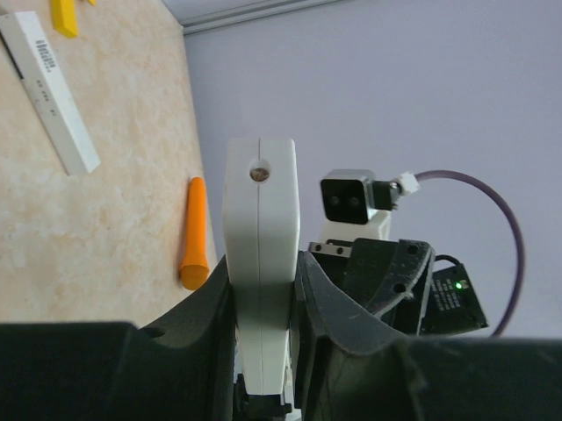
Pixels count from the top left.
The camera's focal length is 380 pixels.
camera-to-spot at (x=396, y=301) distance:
234 millimetres
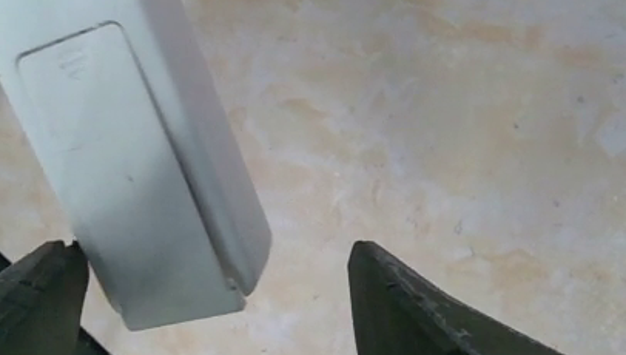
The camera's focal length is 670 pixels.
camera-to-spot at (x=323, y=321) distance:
328 millimetres
